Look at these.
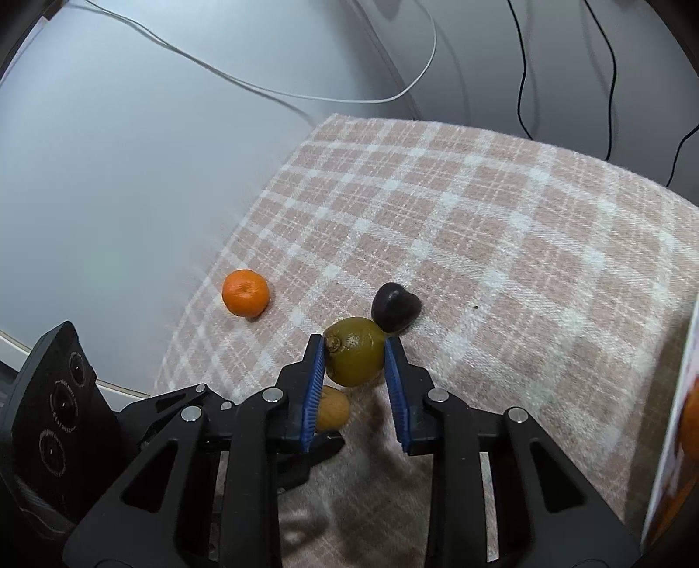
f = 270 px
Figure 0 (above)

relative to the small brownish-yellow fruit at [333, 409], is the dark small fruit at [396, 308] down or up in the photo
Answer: Up
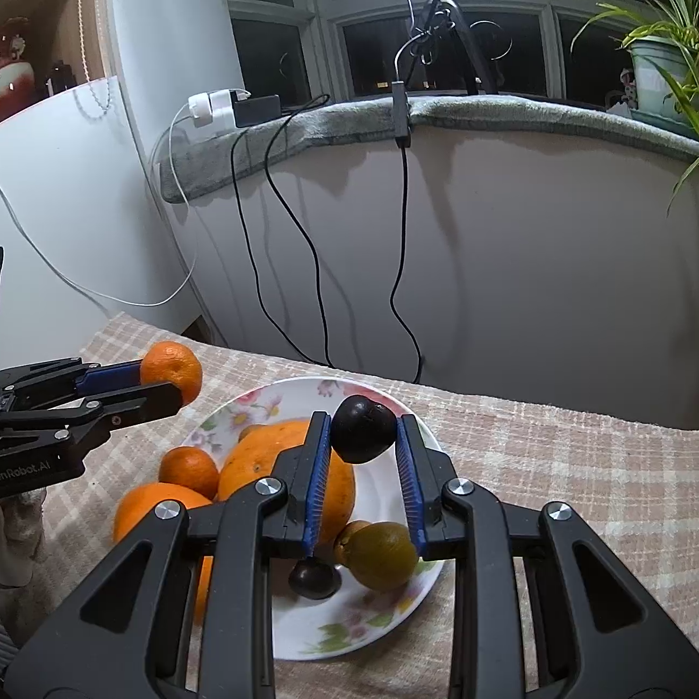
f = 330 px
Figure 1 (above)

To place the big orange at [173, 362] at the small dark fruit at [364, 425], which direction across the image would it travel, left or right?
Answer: Right
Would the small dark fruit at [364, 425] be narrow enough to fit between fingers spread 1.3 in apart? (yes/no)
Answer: Yes
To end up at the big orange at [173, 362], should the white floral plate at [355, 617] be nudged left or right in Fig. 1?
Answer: Left
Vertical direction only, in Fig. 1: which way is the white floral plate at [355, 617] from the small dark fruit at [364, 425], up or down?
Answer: Down
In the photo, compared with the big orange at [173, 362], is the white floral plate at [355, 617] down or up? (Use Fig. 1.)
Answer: Down
